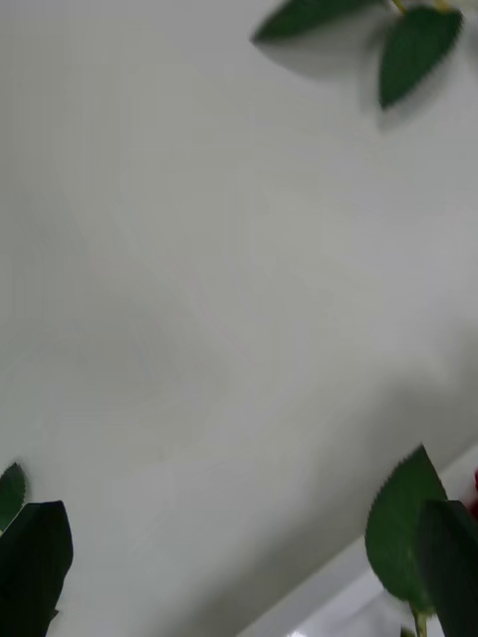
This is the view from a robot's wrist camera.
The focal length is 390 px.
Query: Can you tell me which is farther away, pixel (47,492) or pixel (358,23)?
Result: Pixel (47,492).
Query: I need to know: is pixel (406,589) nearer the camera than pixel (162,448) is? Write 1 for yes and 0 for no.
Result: 1
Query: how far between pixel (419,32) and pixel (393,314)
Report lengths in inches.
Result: 5.6 in.
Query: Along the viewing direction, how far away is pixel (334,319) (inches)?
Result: 8.8 in.
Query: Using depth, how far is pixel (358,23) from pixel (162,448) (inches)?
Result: 10.6 in.
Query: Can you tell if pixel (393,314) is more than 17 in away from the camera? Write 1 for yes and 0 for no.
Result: 0
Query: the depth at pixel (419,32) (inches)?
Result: 7.7 in.
